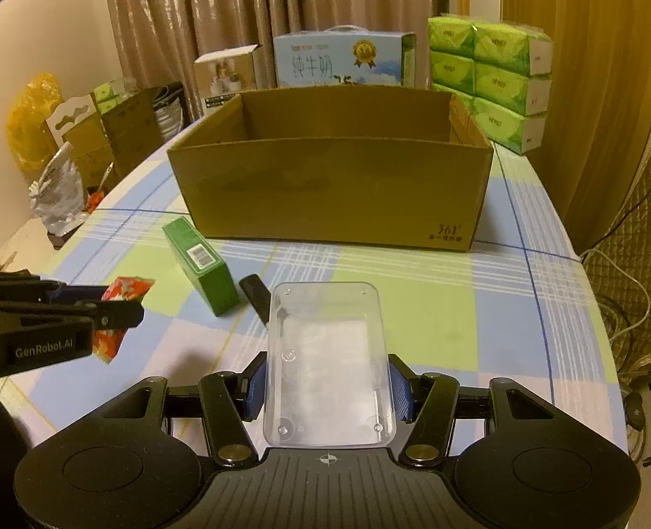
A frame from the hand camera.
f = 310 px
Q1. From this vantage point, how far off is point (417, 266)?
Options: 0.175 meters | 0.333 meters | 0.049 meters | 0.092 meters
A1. 0.333 meters

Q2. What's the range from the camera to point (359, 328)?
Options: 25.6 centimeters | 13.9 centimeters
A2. 13.9 centimeters

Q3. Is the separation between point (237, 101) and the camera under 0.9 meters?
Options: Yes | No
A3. Yes

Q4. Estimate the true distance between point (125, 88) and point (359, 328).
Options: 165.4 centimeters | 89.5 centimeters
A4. 165.4 centimeters

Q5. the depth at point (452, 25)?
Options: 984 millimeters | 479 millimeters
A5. 479 millimeters

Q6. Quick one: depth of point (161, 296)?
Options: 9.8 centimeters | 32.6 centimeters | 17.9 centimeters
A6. 32.6 centimeters

